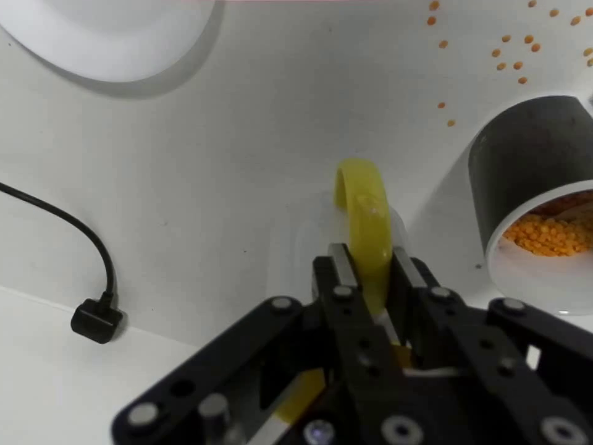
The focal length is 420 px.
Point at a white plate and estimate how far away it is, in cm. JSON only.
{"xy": [115, 41], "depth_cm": 29.6}
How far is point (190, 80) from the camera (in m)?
0.31
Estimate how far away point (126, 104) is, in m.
0.33
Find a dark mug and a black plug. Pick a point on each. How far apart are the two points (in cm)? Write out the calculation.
Dark mug: pixel (554, 150), depth ≈ 21.4 cm
Black plug: pixel (96, 320), depth ≈ 47.6 cm
Offset across the image ≈ 37.8 cm
Depth offset = 47.6 - 21.4 = 26.2 cm
Total distance = √(offset across the image² + depth offset²) = √(37.8² + 26.2²) = 46.0 cm
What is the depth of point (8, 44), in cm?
32.3
